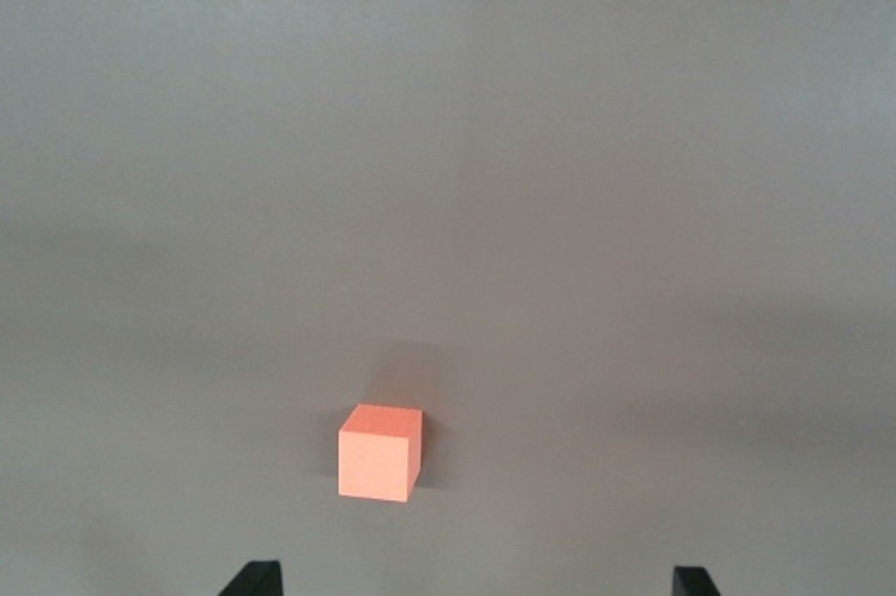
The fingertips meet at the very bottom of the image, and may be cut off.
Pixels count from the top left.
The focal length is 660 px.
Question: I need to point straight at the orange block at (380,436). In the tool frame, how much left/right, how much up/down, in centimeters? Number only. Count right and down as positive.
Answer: (-11.0, 7.0)

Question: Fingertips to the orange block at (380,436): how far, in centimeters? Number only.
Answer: 41.5

